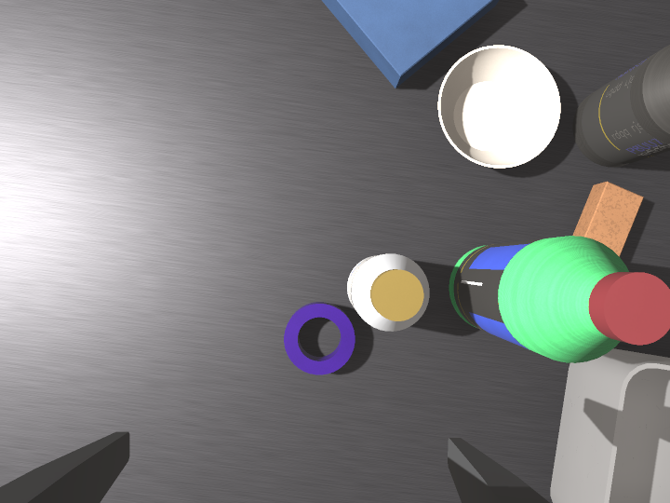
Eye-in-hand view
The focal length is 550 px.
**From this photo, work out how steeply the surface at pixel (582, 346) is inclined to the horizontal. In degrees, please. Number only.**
63

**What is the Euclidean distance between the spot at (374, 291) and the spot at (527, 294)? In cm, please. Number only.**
8.4

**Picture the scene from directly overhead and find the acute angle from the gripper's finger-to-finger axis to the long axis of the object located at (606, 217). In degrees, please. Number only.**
68

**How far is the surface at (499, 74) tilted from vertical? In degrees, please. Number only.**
37

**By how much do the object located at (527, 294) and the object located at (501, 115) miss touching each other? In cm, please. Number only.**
5.4

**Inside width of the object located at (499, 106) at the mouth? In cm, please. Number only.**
8.6

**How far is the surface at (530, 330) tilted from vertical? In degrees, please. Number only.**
27

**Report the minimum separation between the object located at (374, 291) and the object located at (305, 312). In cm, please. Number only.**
0.8

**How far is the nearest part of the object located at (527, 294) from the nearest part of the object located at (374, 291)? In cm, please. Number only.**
2.9

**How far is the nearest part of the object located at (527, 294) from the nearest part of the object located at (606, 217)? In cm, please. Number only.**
3.4

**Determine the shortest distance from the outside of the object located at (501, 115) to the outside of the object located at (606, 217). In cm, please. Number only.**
5.4

